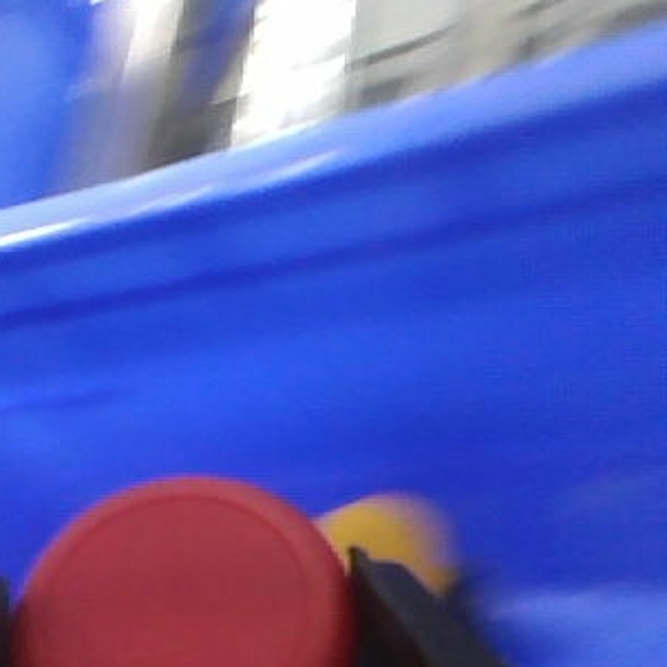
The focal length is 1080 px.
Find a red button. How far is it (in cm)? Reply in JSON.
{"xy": [182, 623], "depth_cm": 10.6}
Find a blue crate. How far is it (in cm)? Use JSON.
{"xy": [555, 299], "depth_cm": 27.5}
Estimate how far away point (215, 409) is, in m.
0.342
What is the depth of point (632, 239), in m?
0.254
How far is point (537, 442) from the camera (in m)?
0.318
